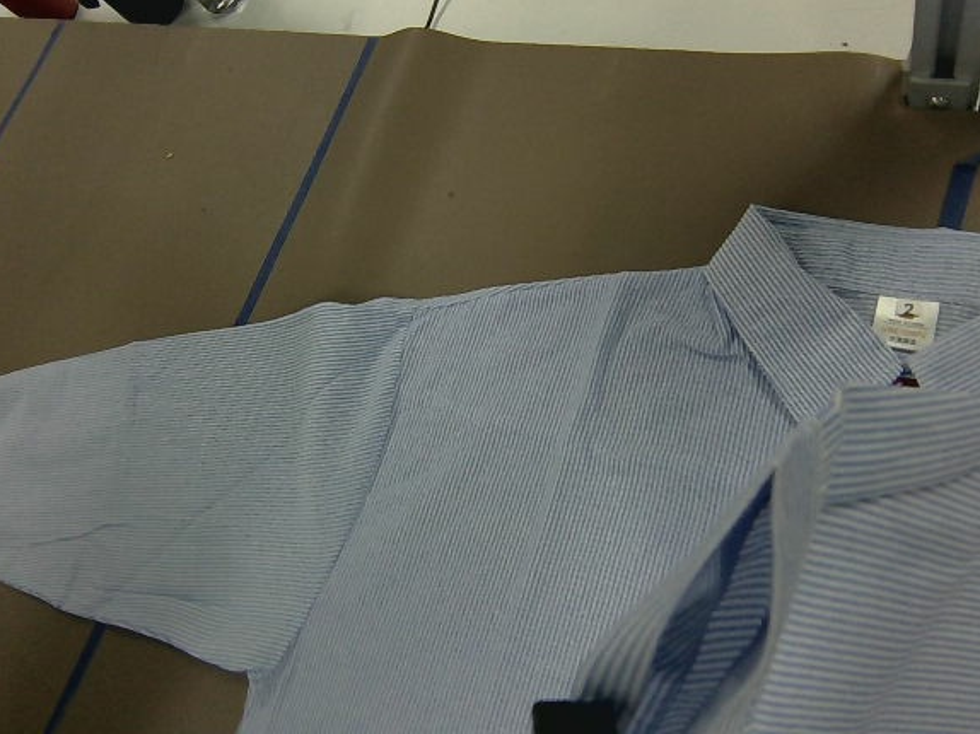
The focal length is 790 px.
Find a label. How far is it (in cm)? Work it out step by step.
Pixel: (905, 323)
Edges: (902, 350), (907, 299)
Span in pixels = √((907 - 902)² + (350 - 299)²) = 51 px
Physical span ≈ 2.5 cm
Distance from the camera = focal length × physical span / span in pixels = 790 × 2.5 / 51 = 38.7 cm
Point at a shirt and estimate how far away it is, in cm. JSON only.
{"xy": [386, 507], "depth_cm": 43.8}
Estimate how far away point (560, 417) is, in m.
0.418
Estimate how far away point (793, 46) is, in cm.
53.9
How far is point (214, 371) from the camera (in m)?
0.522
